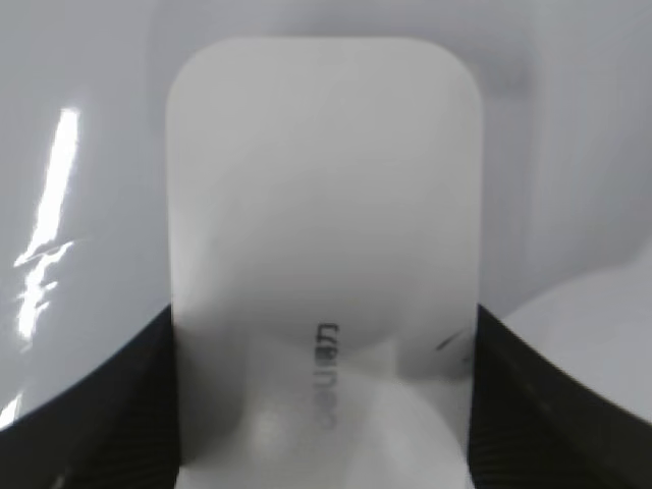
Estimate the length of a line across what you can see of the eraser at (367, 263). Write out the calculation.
Real span ≈ 6.1 cm
Edges: (170, 263), (479, 263)
Span in the image = 479 - 170 = 309 px
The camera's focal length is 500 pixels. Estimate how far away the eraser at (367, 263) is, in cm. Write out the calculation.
Depth = focal length · real span / span in the image = 500 · 6.1 / 309 = 9.9 cm
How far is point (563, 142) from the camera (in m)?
0.12
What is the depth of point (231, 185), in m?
0.10
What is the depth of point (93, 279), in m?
0.14
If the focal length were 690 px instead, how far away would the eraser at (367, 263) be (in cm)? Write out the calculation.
Depth = focal length · real span / span in the image = 690 · 6.1 / 309 = 13.6 cm
